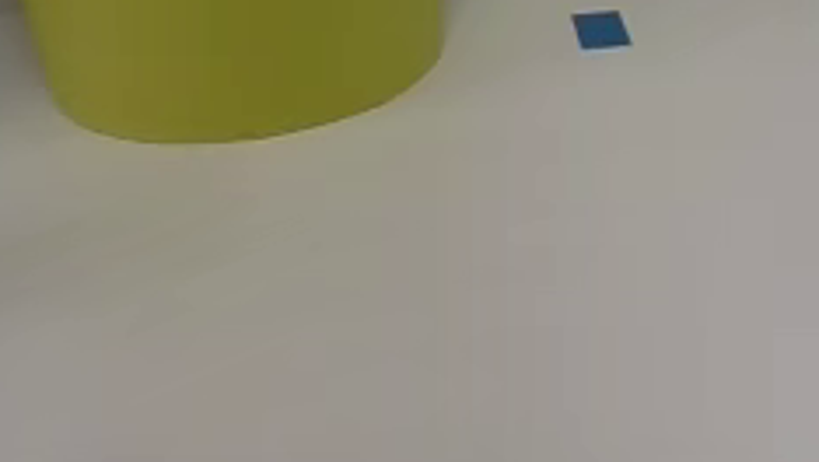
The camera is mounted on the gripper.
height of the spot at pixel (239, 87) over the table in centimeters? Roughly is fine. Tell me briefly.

It's 2 cm up.

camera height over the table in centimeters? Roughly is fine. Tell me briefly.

It's 20 cm up.

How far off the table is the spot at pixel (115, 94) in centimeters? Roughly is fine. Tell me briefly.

Its height is 2 cm.

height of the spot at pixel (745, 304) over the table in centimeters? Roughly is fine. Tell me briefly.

Its height is 0 cm.

